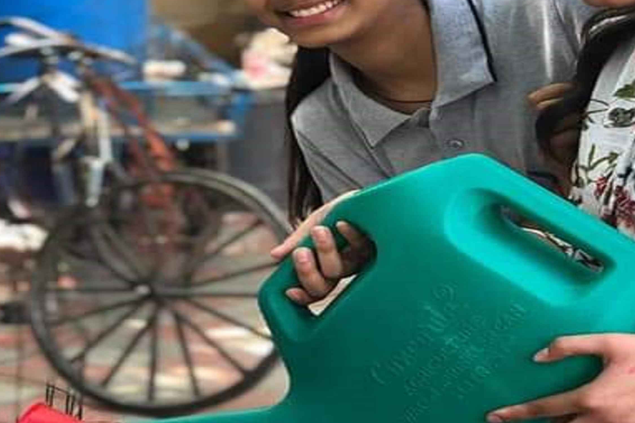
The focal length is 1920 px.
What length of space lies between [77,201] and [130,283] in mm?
412

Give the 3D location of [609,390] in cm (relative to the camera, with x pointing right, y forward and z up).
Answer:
(24, 160, -15)

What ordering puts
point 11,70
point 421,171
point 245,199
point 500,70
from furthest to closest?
point 11,70, point 245,199, point 500,70, point 421,171

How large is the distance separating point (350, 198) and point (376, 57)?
48 centimetres

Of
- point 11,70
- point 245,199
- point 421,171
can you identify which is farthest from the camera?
point 11,70

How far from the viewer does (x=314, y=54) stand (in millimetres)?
2281

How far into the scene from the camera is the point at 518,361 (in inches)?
64.5

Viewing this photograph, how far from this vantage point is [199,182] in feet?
16.2

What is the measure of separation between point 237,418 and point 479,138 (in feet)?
1.80

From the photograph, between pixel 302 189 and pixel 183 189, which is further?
pixel 183 189

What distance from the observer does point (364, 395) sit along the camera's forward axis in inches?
66.9

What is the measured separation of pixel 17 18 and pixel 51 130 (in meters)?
0.59

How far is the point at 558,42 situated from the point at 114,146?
3307 millimetres

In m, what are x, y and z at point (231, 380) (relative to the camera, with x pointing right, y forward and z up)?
(-0.22, 4.96, -0.44)

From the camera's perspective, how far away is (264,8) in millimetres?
2141

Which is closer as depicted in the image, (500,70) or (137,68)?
(500,70)

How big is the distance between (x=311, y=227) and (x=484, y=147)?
391mm

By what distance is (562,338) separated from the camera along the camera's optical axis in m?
1.61

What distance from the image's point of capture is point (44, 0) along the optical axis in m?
5.95

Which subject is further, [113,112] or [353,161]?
[113,112]

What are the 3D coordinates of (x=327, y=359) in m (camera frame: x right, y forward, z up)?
(0.01, 1.71, -0.13)

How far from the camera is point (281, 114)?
589 centimetres

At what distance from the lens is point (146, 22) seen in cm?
621
